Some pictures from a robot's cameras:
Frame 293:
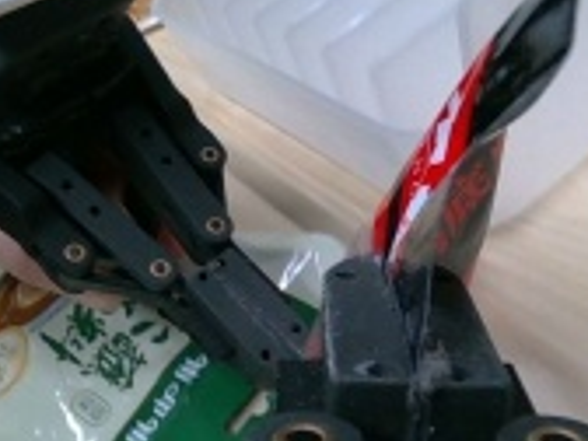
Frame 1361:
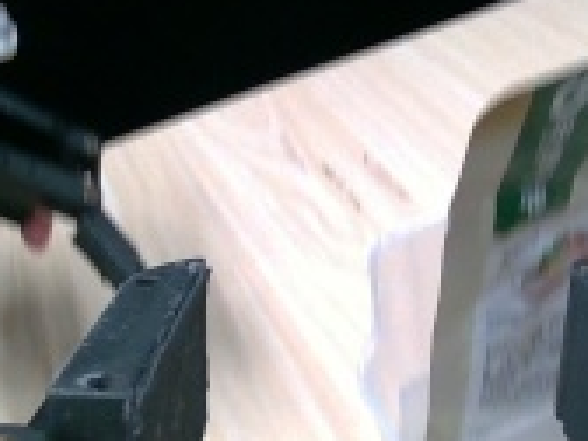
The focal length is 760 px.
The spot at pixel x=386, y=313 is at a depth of 265 mm.
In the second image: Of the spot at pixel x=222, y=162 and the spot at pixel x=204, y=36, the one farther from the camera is the spot at pixel x=204, y=36.
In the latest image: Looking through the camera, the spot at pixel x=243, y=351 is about 350 mm away.
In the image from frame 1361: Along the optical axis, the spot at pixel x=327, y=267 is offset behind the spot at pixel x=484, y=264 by 209 mm.
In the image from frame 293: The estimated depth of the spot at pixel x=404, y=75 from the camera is 227 mm.
